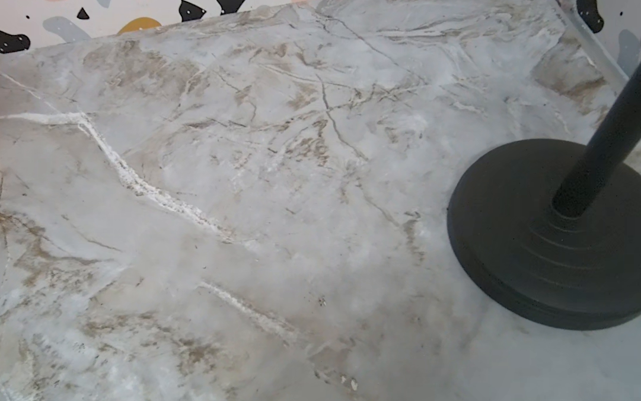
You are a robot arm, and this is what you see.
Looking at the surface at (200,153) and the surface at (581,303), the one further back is the surface at (200,153).
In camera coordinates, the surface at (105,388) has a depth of 203 millimeters.
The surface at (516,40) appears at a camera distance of 352 millimeters.
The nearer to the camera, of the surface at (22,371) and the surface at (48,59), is the surface at (22,371).
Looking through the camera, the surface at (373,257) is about 242 millimeters away.
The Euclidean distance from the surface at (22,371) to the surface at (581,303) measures 306 millimeters.
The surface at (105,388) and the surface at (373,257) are 168 millimeters apart.
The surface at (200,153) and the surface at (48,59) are 221 millimeters apart.
